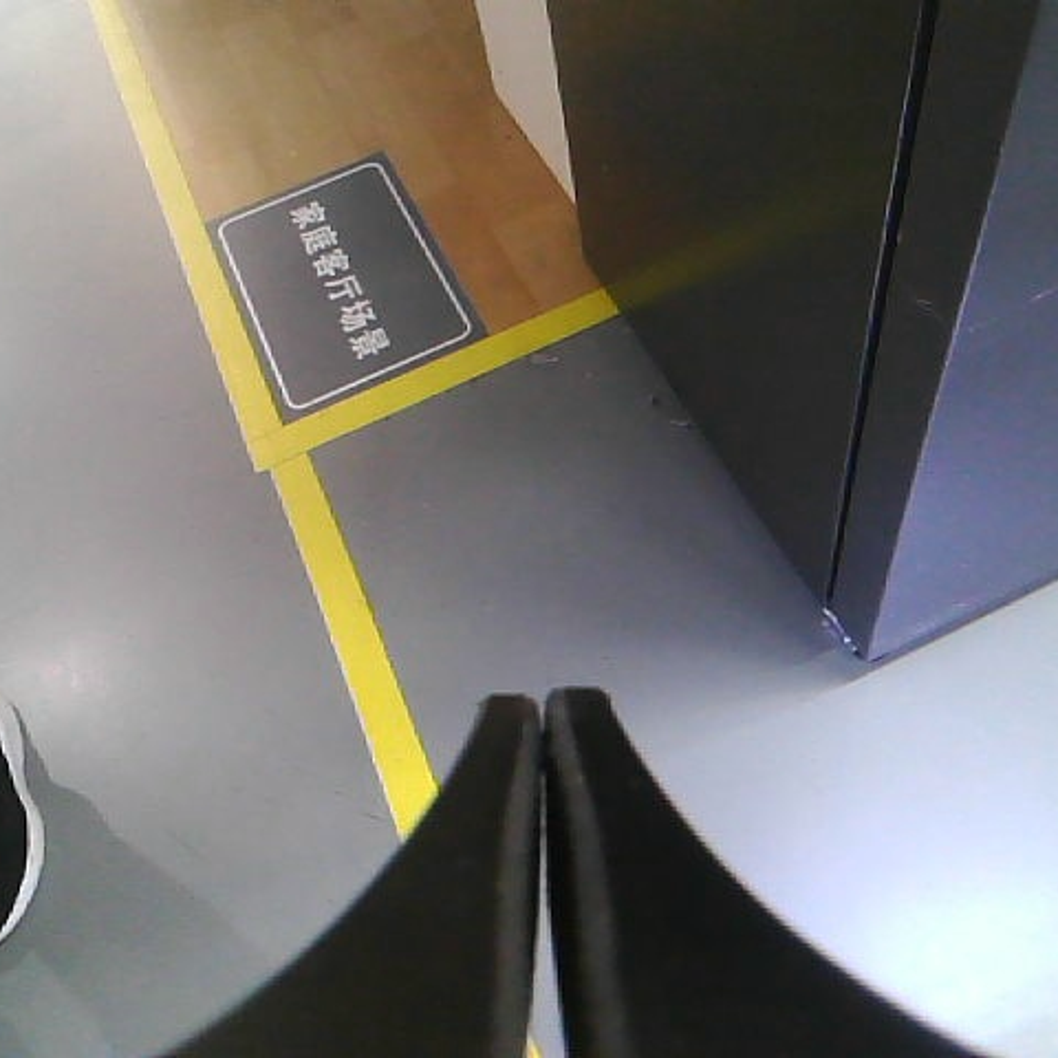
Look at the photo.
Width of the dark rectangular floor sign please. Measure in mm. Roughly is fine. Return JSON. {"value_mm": 281}
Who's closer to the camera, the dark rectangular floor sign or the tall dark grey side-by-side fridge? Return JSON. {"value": "tall dark grey side-by-side fridge"}
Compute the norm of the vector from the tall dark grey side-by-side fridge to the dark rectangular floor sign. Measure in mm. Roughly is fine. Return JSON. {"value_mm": 1047}
